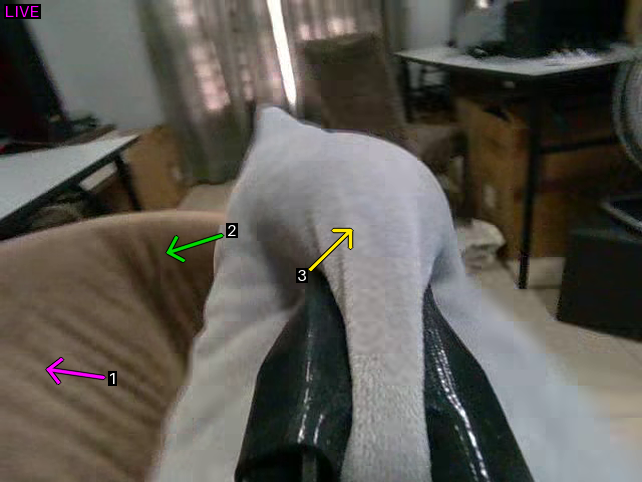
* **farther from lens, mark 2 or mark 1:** mark 2
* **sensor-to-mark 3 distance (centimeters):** 7.5
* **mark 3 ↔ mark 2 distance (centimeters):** 56.6
